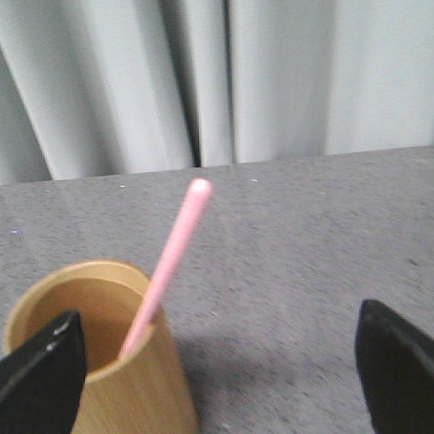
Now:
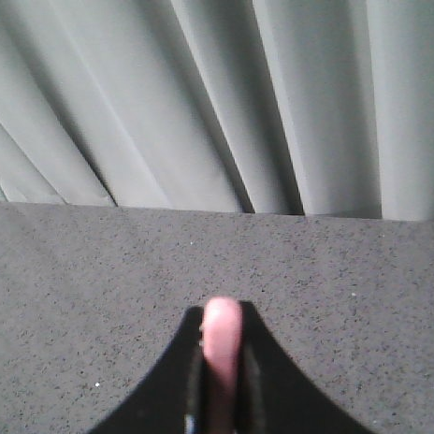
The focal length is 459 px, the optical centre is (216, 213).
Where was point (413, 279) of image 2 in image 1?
[61, 215]
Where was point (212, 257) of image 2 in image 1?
out of view
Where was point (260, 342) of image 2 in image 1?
on the gripper
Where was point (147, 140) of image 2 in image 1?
out of view
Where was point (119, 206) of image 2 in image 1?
out of view
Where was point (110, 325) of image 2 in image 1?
out of view
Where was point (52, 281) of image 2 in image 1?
out of view
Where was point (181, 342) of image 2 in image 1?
on the gripper
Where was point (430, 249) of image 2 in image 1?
[78, 195]
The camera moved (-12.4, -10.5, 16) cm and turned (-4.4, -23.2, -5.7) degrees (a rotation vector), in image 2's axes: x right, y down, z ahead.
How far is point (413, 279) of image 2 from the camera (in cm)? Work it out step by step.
Same point in image 1: (61, 215)
Lens distortion: small
Corrected for the turn = (61, 215) rotated by (4.4, 23.2, 5.7) degrees = (254, 174)
Shift in x = 254 - 413 = -159 px
Pixels from centre = 254 - 216 = 38 px
Depth = (focal length * move right - pixels from centre * move ahead) / shift = (459 * (-12.4) - 38 * 16) / (-159) = (-5691.6 - 608) / (-159) = -6299.6 / (-159) = 39.6 cm
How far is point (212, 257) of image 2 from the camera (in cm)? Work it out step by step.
Same point in image 1: out of view, so can't triangulate
Depth by eye ≈ 50.3 cm
